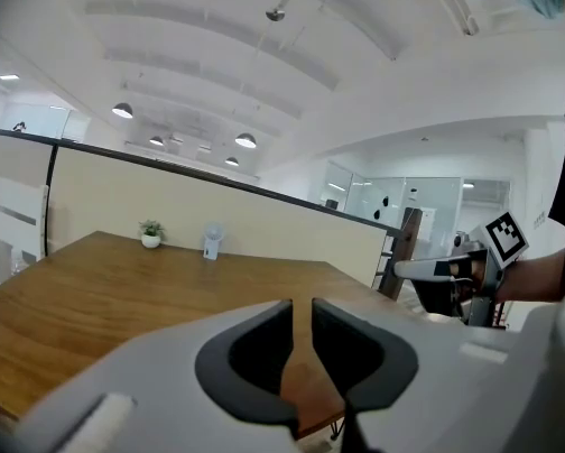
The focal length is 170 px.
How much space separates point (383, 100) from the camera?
1812mm

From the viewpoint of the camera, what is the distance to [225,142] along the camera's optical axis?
5.263 m

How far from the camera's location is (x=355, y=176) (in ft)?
13.701

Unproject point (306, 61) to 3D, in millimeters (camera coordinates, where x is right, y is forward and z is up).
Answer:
(354, 2331, 3079)

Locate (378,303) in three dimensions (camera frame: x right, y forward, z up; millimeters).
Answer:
(306, 474, -257)

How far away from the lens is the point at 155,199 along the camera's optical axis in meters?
0.520

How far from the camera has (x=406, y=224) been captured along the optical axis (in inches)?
57.16

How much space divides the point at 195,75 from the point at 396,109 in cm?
409.1

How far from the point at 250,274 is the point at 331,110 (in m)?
3.618

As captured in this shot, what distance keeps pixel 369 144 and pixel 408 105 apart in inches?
31.62

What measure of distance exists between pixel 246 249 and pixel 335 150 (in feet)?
9.324

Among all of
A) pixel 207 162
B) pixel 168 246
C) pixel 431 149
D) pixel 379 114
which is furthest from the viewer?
pixel 207 162

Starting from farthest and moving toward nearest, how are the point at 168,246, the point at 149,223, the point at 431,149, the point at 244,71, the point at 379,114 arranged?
the point at 244,71 → the point at 431,149 → the point at 379,114 → the point at 168,246 → the point at 149,223

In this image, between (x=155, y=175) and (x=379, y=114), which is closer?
(x=155, y=175)

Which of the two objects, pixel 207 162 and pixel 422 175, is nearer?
pixel 422 175

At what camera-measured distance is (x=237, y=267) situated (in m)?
0.553

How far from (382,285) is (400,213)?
2639 millimetres

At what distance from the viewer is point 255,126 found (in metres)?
4.353

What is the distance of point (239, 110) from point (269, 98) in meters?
0.972

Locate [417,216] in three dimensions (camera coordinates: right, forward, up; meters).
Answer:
(1.334, 1.367, 0.085)

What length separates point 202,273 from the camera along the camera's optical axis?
448 mm

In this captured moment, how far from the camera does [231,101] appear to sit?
3.608m
